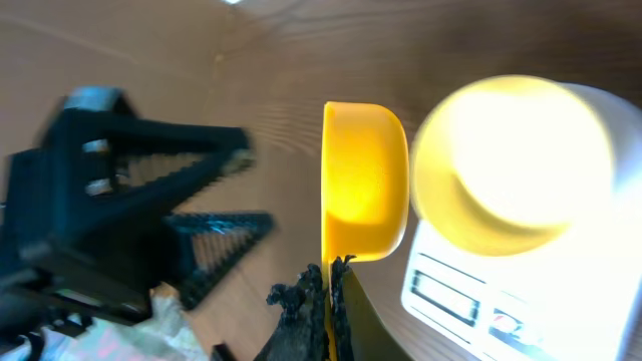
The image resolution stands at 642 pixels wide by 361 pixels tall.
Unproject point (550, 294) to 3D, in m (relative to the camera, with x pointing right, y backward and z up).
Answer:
(0.161, -0.223, -0.080)

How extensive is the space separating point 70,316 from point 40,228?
0.077 meters

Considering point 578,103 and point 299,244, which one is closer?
point 578,103

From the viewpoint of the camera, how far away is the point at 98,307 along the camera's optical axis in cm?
15.3

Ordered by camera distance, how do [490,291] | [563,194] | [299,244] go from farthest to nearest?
[299,244] → [490,291] → [563,194]

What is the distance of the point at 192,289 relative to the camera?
7.73 inches

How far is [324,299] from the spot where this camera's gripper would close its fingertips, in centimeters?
1.6

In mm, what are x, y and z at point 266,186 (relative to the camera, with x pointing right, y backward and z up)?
(-92, -581, -12)

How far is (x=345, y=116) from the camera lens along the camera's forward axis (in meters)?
0.104

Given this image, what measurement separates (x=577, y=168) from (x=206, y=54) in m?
0.850

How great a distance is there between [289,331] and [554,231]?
190mm

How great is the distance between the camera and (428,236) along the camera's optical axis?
29.9 centimetres

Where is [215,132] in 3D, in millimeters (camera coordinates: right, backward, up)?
(-46, -146, 21)

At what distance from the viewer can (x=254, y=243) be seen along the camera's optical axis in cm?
21.1

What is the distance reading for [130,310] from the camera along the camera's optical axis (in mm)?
171

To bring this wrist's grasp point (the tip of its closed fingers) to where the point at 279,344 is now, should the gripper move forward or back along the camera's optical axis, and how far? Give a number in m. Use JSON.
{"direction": "back", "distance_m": 0.033}

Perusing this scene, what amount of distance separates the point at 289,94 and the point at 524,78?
1.378ft

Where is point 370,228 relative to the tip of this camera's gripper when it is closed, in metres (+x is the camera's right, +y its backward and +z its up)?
(0.016, -0.002, 0.020)

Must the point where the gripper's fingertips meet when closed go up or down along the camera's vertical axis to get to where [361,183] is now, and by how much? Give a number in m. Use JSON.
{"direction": "up", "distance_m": 0.034}

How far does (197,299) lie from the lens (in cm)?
19.5

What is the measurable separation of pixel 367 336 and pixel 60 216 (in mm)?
109

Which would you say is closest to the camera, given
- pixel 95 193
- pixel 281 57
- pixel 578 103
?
pixel 95 193

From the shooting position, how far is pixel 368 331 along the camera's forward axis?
62 millimetres

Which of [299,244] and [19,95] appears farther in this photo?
[19,95]

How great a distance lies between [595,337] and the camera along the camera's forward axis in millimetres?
203

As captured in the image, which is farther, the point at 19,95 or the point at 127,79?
the point at 127,79

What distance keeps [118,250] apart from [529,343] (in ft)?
0.885
